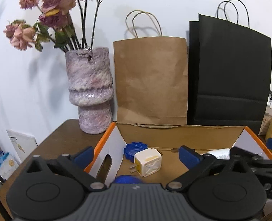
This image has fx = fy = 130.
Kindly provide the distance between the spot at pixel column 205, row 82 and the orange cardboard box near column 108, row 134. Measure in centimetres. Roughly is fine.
Roughly 24 cm.

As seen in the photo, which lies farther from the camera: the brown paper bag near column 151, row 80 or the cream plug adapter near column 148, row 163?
The brown paper bag, I'd say.

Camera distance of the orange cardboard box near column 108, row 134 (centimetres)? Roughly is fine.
Depth: 25 cm.

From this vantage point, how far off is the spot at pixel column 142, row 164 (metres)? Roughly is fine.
Close to 0.21 m.

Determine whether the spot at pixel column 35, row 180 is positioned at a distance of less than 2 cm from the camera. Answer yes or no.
No.

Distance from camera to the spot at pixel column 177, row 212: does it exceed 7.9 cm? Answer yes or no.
No.

